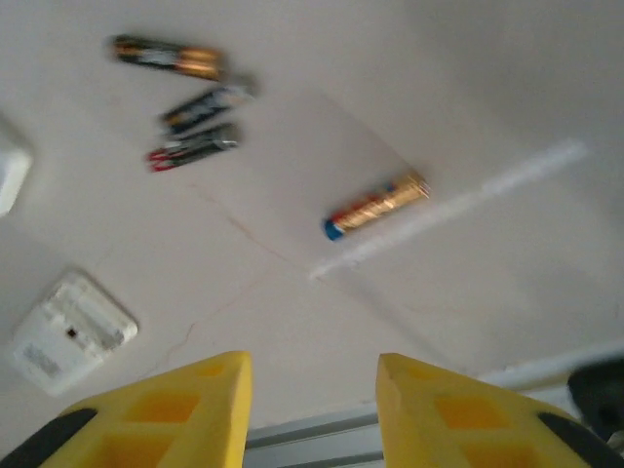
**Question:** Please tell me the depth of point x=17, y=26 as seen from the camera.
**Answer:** 15.8cm

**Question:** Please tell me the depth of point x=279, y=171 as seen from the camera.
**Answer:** 15.5cm

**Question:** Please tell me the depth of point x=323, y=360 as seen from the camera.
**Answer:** 20.0cm

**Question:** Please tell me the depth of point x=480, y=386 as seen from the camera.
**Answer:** 7.3cm

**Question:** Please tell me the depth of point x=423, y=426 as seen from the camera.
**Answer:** 6.0cm

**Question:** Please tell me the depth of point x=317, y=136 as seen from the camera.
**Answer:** 14.4cm

